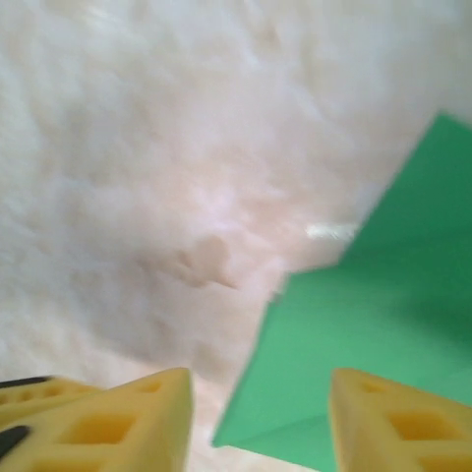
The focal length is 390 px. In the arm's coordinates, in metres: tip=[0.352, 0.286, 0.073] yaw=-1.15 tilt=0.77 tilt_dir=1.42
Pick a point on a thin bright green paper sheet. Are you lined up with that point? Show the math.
Thin bright green paper sheet: pixel (448, 299)
Spot straight below the gripper: (368, 327)
Offset right in the picture ≈ 0.027 m
Offset up in the picture ≈ 0.014 m
Picture right, in the arm's axes = (cos(yaw), sin(yaw)) = (cos(-1.15), sin(-1.15)) = (0.408, -0.913)
Picture up, in the arm's axes = (-sin(yaw), cos(yaw)) = (0.913, 0.408)
Move = offset right · picture right + offset up · picture up = 0.027 · (0.408, -0.913) + 0.014 · (0.913, 0.408) = (0.024, -0.019) m
Target = tip + move = (0.352, 0.286) + (0.024, -0.019) = (0.376, 0.267) m
Length of the move = √(0.024² + (-0.019)²) = 0.031 m
Lined up (within 0.02 m)? 0.031 ≥ 0.02, so no
